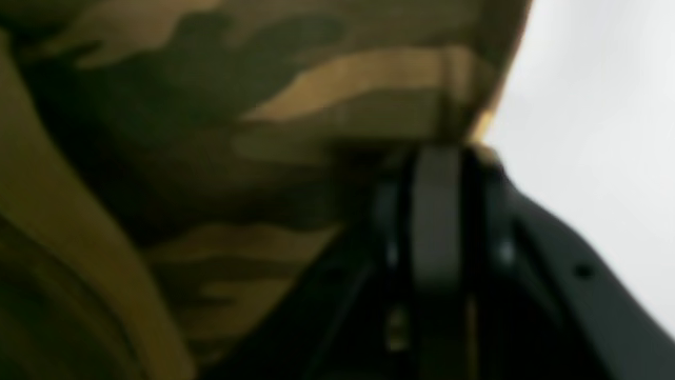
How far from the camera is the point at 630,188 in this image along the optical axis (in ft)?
0.35

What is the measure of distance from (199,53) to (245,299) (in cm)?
4.9

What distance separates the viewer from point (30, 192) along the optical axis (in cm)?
12.4

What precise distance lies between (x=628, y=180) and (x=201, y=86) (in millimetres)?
85

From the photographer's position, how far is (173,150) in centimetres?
12.2

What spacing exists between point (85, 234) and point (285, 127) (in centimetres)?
4.4

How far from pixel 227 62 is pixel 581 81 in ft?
0.22

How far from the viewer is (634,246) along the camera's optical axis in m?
0.11

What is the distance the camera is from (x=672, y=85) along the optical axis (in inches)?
4.02

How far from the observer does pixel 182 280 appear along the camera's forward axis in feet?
0.42

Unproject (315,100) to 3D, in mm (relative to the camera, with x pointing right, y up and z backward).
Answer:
(-4, 17, -117)

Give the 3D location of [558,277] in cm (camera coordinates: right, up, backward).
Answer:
(3.0, -1.2, -7.5)

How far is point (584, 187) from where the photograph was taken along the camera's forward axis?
4.30 inches

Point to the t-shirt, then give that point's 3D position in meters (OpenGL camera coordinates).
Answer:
[132,152], at (-0.039, 0.007, -0.124)

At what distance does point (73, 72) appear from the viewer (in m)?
0.12
